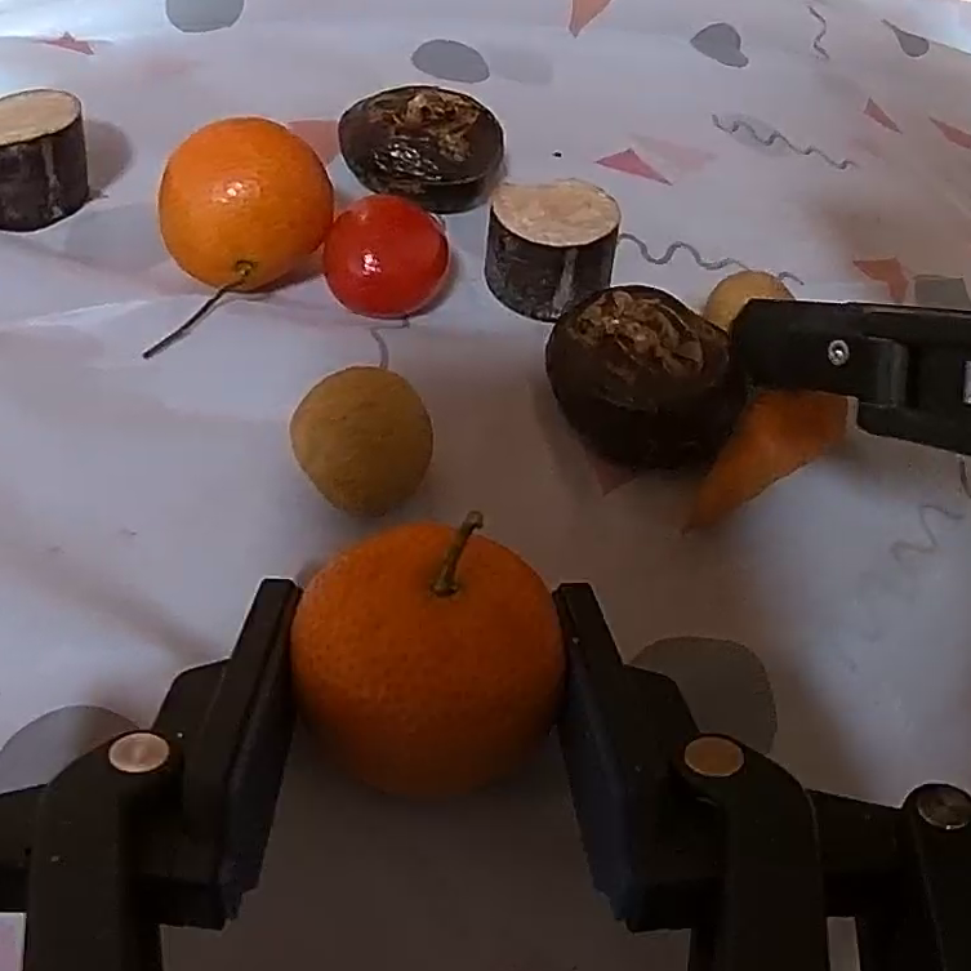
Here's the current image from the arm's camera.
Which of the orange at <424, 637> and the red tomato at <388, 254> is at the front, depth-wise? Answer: the orange
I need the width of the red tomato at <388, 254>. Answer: 28 millimeters
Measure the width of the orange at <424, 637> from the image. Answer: 35 millimeters
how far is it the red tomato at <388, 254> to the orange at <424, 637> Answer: 101 millimeters
